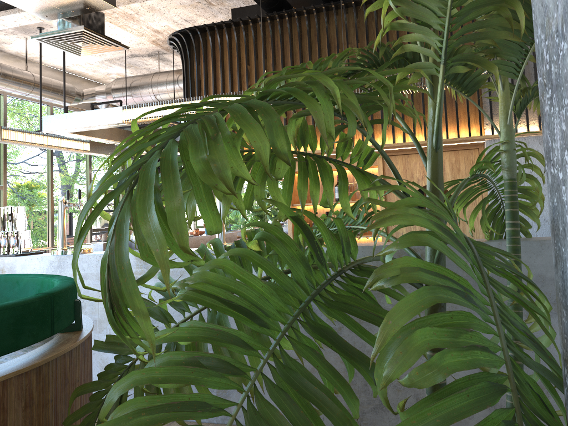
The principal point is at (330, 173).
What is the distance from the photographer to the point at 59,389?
184cm

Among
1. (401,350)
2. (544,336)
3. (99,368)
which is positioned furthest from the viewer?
(99,368)

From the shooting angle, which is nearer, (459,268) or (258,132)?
(258,132)

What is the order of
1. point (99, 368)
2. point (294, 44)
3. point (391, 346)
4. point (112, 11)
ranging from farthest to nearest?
1. point (112, 11)
2. point (294, 44)
3. point (99, 368)
4. point (391, 346)

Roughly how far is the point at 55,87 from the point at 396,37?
20.1ft

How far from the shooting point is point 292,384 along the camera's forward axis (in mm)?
1202

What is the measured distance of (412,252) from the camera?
216 cm

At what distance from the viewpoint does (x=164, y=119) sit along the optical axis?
1.17 meters

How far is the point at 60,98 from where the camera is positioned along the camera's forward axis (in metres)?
8.27

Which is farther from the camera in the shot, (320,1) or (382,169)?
(320,1)

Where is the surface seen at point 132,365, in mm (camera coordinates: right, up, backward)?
(-698, -677, -1739)

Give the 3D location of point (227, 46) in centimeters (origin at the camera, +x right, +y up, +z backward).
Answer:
(-111, 136, -528)

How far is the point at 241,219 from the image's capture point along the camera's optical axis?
14.5m

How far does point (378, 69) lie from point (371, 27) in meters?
2.72

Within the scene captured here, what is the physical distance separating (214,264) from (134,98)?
8118mm

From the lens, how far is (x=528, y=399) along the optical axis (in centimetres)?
90

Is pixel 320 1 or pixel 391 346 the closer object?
pixel 391 346

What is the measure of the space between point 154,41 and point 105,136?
369 centimetres

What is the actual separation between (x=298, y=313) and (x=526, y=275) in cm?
203

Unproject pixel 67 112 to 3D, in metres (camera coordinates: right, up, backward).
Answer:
(-4.77, 1.11, -8.91)

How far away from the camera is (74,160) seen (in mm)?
9872

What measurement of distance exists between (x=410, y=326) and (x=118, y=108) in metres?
4.10

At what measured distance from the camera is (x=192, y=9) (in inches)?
279
